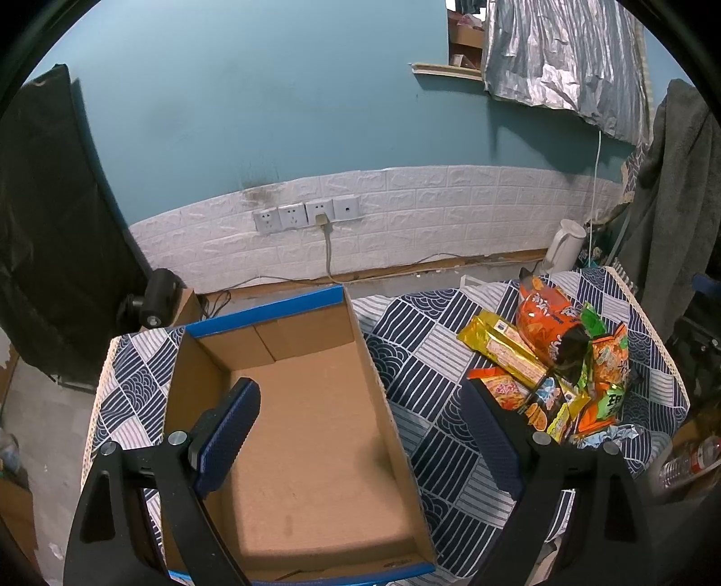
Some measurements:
Operator: Give the pixel coordinates of a patterned tablecloth.
Robot: (419, 343)
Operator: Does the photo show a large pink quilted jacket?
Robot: No
Operator: Where in the image can you see a white kettle?
Robot: (563, 246)
Operator: how far away is the surface at (399, 504) from the camera in this shot
Give it in mm. Tell me briefly.
Robot: Roughly 242 millimeters.
